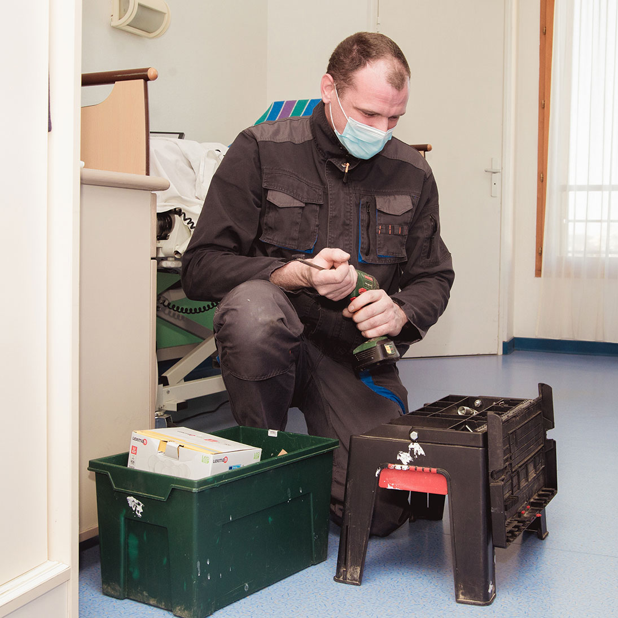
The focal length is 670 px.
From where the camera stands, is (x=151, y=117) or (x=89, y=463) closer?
(x=89, y=463)

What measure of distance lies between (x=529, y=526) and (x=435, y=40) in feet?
11.5

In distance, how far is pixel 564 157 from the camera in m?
4.46

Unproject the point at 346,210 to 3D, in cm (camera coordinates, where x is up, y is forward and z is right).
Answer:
(24, 165, 9)

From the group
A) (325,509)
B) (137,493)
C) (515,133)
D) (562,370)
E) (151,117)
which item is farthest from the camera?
(515,133)

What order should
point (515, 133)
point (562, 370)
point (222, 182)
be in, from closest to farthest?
point (222, 182)
point (562, 370)
point (515, 133)

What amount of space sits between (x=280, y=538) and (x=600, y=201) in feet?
12.7

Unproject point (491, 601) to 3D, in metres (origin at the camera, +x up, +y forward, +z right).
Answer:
(-0.48, 1.09, 0.30)

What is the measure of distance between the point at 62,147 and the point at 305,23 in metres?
3.29

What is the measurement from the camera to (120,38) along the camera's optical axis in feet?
9.54

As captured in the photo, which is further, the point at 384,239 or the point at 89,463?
the point at 384,239

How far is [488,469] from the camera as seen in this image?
108 centimetres

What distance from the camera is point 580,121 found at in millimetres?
4395

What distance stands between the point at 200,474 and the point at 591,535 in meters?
0.86

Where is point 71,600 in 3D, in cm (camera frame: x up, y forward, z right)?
(-40, 92, -33)

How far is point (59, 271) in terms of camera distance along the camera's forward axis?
91cm

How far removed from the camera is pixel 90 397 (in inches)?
50.4

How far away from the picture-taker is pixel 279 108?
2943 millimetres

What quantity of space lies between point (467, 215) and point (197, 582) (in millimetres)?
3674

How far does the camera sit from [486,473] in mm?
1075

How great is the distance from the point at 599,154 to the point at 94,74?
3.51m

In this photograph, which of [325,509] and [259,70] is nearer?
[325,509]

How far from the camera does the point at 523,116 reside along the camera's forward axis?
4.70 m
